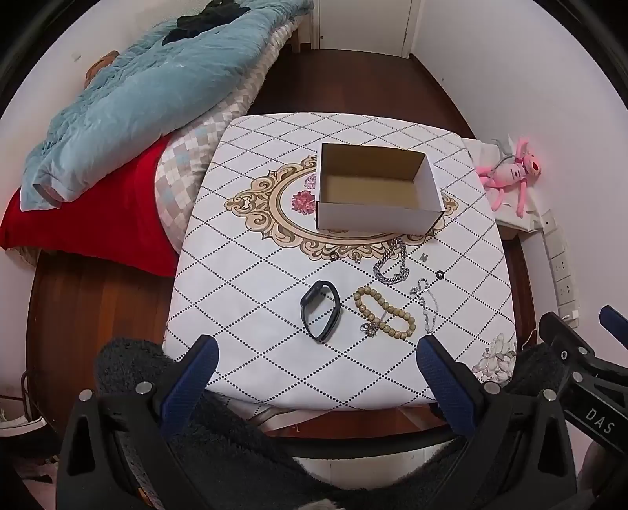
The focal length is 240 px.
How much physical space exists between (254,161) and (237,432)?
0.444 m

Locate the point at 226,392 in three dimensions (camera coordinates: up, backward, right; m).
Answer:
(-0.168, -0.276, -0.120)

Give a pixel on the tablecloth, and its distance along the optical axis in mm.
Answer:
(251, 243), 355 mm

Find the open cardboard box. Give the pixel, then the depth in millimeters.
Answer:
[376, 188], 387 millimeters

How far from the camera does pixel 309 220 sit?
368 mm

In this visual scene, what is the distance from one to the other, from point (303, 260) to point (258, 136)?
30.3cm

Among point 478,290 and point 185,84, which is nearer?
point 478,290

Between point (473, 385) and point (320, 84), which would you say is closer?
point (473, 385)

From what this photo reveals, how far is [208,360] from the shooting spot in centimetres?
9.2

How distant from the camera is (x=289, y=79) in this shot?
1.295m

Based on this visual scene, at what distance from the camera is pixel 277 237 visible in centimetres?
35.8

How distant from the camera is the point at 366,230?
1.166 ft

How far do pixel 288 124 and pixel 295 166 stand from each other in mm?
139

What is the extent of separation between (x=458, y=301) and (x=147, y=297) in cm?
100.1

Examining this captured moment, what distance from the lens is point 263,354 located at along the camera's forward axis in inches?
11.71

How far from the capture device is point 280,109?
114.5cm

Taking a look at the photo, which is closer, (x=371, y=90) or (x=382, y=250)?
(x=382, y=250)

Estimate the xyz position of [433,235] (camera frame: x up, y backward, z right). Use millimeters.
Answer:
(50, -359, 193)

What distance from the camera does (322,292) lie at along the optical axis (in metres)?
0.328
